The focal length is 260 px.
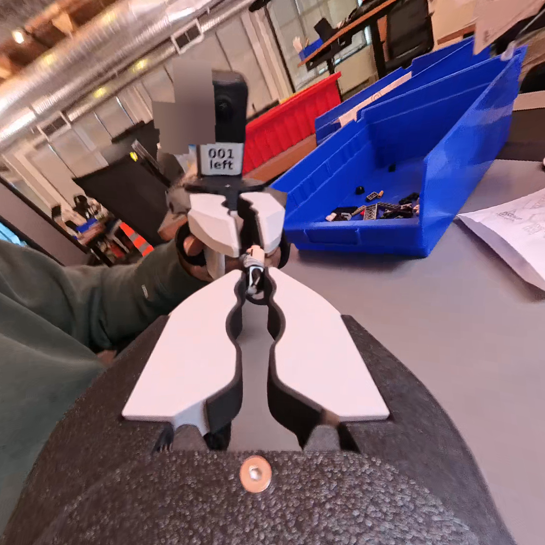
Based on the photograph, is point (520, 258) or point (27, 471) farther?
point (520, 258)

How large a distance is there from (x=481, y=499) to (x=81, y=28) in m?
6.06

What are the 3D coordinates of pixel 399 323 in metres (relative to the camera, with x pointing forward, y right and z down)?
(0.233, 0.109, 0.045)

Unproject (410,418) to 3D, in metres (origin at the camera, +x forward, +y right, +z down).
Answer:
(0.063, 0.033, 0.035)

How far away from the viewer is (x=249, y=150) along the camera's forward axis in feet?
2.55

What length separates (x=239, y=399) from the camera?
75mm

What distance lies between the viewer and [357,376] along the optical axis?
7.3cm

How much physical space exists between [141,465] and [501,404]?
198 millimetres

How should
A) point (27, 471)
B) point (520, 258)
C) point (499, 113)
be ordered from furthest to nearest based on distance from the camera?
point (499, 113) → point (520, 258) → point (27, 471)

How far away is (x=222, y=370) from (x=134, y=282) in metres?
0.31

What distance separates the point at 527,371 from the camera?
0.17m

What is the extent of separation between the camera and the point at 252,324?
0.32 m

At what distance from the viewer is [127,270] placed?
0.35 meters

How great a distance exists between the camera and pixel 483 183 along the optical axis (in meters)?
0.34

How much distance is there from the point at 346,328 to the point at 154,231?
1.15m

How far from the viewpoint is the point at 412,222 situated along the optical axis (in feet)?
0.83

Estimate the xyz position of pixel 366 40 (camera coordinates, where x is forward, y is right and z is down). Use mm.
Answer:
(4829, 1545, -3870)

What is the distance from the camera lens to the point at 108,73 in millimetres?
4643

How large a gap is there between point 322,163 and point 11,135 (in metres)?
6.33

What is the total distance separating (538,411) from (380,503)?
0.17 metres

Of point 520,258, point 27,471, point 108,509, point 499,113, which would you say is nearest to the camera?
point 108,509
